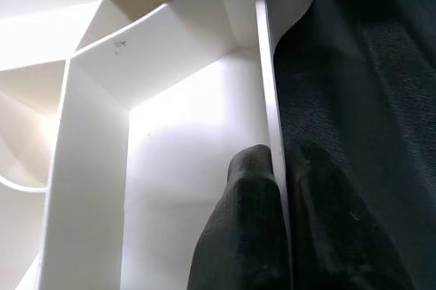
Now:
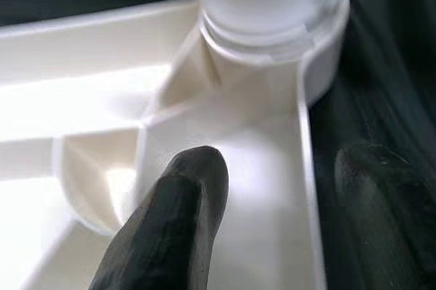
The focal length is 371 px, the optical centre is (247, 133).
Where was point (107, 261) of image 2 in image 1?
on the gripper
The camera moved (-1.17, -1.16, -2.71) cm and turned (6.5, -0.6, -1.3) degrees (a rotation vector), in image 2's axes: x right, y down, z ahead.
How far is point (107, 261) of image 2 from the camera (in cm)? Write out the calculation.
Same point in image 1: it moves with the camera, so can't triangulate
Depth ≈ 6.0 cm
